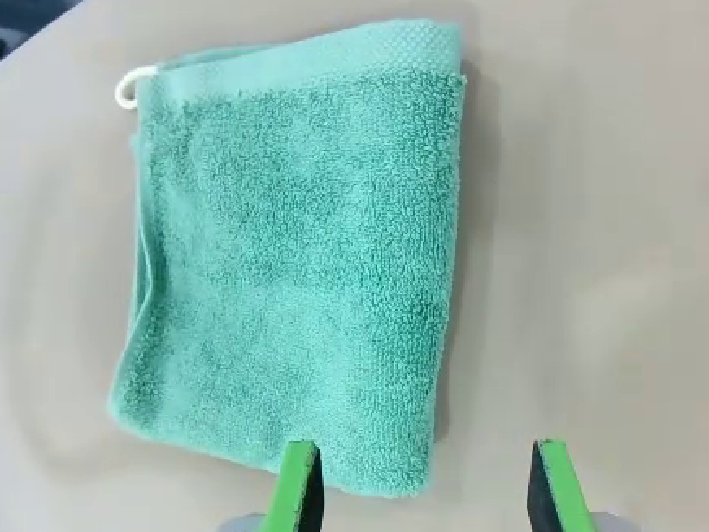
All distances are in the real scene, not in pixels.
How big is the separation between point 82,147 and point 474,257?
0.240 metres

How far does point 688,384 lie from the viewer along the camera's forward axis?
21.1cm

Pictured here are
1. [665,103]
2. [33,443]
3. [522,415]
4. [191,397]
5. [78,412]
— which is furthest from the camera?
[33,443]

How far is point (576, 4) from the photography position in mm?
214

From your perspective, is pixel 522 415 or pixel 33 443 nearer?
pixel 522 415

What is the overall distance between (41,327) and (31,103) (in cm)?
14.9

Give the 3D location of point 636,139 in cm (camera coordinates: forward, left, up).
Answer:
(21.0, -11.0, 5.2)

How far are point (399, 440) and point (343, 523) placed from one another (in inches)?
3.15

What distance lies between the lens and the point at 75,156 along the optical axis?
32.8 cm

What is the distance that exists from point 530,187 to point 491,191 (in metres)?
0.016

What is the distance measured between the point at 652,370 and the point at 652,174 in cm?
8.0

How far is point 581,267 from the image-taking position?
22.5cm

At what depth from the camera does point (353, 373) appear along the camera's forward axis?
241 mm

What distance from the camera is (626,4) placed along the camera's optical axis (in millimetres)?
205

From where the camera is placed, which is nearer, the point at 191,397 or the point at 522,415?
the point at 522,415

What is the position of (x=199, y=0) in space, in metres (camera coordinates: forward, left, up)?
(0.284, 0.084, 0.140)

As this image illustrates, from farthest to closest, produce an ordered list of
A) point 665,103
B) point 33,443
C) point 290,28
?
1. point 33,443
2. point 290,28
3. point 665,103

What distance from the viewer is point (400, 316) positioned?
229 mm

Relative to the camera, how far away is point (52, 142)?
1.102 ft

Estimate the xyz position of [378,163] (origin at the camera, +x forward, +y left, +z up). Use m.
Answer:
(0.224, -0.009, 0.039)

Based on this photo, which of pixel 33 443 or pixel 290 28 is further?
pixel 33 443

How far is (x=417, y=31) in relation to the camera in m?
0.209

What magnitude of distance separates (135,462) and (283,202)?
0.661ft
